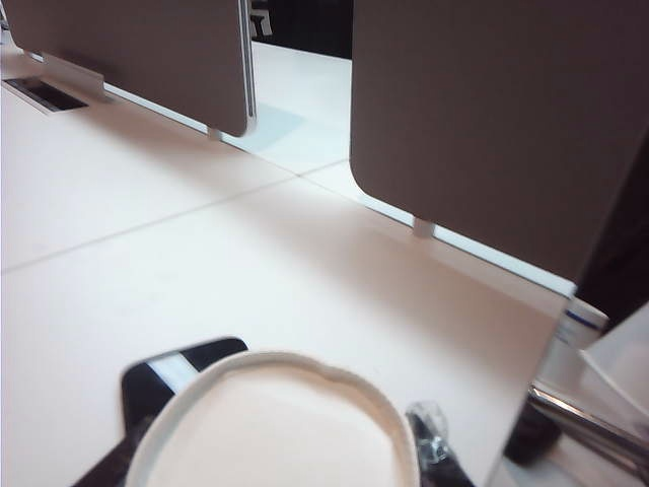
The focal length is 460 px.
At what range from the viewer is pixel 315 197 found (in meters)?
0.551

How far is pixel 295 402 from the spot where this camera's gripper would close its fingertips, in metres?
0.004

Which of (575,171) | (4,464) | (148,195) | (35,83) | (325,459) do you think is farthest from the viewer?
(35,83)

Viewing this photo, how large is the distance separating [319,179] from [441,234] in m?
0.191

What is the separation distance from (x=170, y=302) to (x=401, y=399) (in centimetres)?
19.5

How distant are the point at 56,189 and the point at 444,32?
0.465 m

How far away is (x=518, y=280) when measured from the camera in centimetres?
41.2

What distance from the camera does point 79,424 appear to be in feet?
0.887

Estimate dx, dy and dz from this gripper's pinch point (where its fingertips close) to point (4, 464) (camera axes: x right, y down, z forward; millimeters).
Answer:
(-167, 82, 150)

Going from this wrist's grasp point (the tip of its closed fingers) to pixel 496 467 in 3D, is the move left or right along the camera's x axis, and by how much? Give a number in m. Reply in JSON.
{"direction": "right", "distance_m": 0.100}

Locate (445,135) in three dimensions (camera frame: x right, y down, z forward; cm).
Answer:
(10.1, -9.3, 40.5)

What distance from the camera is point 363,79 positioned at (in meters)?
0.445

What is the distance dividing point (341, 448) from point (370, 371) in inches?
9.05

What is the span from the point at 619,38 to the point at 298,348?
11.51 inches

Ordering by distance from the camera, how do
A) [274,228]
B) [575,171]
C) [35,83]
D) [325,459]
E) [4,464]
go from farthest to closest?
1. [35,83]
2. [274,228]
3. [575,171]
4. [4,464]
5. [325,459]

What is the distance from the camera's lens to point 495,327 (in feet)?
1.166

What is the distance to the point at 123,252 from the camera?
43.2 cm

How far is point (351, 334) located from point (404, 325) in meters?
0.043

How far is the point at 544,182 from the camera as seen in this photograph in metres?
0.358

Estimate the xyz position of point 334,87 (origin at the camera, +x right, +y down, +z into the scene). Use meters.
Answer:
(0.009, -0.357, 1.069)

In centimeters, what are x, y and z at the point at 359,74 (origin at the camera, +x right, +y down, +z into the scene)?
(2.8, -16.2, 44.7)

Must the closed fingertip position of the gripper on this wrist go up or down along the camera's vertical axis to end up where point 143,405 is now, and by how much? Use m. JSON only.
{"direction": "down", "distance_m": 0.059}

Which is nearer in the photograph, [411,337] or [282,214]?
[411,337]

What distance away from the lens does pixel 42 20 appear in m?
1.038

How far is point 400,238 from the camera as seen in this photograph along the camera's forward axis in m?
0.469

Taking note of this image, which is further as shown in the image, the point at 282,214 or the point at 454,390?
the point at 282,214

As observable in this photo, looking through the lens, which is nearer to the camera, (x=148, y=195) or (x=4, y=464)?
(x=4, y=464)
